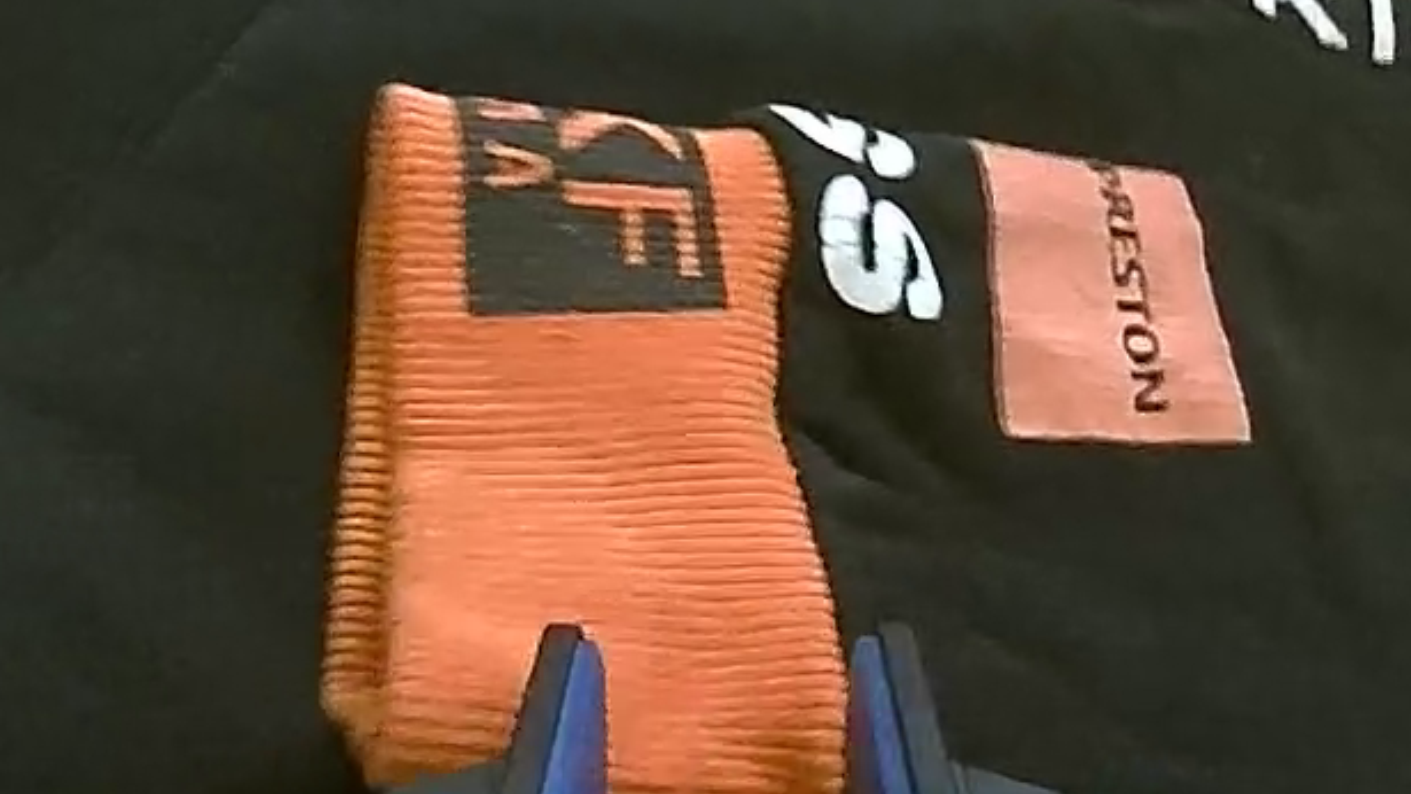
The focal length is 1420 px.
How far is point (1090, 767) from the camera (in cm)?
16.0
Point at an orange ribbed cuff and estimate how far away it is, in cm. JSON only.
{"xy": [563, 441], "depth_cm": 15.4}
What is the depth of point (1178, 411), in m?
0.194
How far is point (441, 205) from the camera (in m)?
0.160
